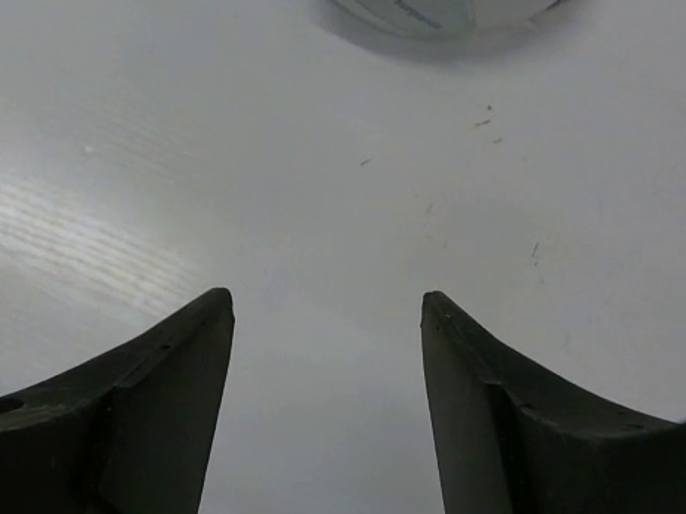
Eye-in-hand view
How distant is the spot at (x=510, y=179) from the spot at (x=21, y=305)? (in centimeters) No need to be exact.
28 cm.
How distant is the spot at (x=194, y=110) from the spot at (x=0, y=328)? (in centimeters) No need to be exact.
15 cm.
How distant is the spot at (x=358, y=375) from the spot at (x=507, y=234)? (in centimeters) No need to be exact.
12 cm.
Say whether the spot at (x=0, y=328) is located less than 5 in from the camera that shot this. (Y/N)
N.
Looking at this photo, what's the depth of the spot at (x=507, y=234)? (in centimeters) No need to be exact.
35 cm.
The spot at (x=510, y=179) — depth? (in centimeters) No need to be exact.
35 cm.
